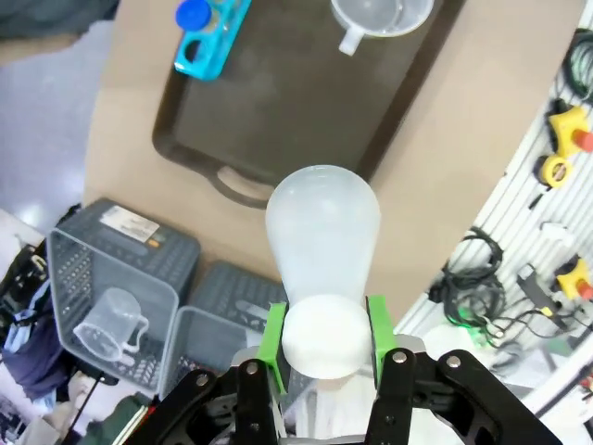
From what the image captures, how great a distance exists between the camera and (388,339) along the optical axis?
0.116 meters

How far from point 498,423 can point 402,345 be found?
0.049 meters

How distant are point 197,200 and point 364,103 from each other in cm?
27.5

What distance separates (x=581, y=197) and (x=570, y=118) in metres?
0.219

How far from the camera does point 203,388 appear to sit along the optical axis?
3.73 inches

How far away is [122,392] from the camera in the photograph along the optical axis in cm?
211.0

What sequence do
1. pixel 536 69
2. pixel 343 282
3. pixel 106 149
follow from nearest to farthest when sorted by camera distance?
pixel 343 282
pixel 536 69
pixel 106 149

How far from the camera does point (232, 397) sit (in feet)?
0.320

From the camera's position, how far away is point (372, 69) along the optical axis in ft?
1.221

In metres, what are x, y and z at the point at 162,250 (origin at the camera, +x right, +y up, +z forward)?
(-0.196, -0.033, 0.458)

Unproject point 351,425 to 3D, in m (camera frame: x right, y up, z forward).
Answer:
(0.285, -1.052, 1.573)

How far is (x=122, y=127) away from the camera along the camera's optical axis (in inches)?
17.19

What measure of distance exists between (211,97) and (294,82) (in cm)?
11.0

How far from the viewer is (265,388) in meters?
0.093

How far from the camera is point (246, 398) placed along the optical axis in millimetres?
89

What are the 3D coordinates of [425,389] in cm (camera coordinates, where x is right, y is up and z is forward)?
(4.1, -5.2, 9.4)

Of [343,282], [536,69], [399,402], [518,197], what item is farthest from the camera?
[518,197]

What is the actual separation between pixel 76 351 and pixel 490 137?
31.36 inches

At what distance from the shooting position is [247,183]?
462 millimetres

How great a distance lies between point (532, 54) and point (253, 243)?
500mm

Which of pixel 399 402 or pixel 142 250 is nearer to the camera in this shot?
pixel 399 402

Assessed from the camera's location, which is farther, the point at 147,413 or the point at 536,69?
the point at 147,413

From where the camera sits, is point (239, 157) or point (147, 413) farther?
point (147, 413)
